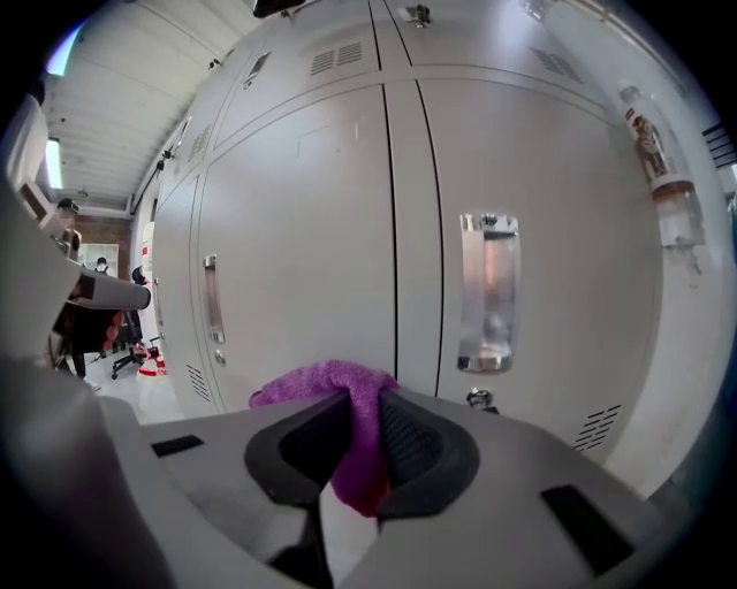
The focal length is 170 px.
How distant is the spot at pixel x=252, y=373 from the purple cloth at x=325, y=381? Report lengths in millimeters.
119 mm
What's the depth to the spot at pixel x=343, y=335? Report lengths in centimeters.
12.9 cm
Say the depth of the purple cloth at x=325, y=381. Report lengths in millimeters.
106 mm
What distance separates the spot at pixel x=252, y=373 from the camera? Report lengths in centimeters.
16.3 cm
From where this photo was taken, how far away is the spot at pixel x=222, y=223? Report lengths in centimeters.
15.6 cm
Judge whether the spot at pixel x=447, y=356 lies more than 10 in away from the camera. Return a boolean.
false
